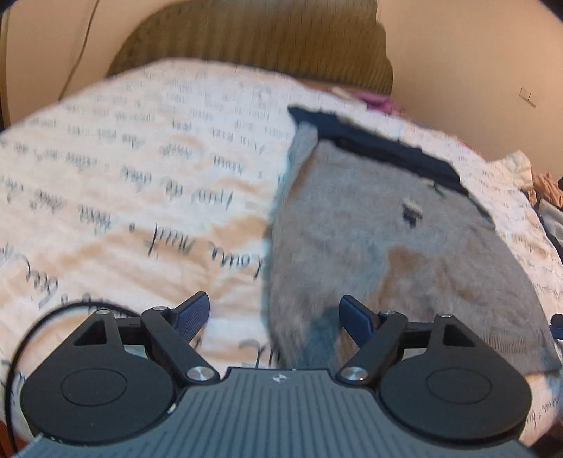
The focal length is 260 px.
<question>Which is the closer of the two, the point at <174, 93> or the point at <321, 23>?</question>
<answer>the point at <174, 93></answer>
<question>From where this photo was taken, how far away is the point at <245, 68>? No need to be exact.</question>
<answer>approximately 690 millimeters</answer>
<question>Please give distance of the point at <321, 23> from the point at <131, 146>. No need to be exact.</question>
<answer>approximately 1353 millimeters</answer>
<question>Which is nearer in depth, the point at <401, 306> or the point at <347, 38>?</question>
<answer>the point at <401, 306></answer>
<question>700 millimeters: is the point at <212, 140> farther than that from the camera?</question>
<answer>no</answer>
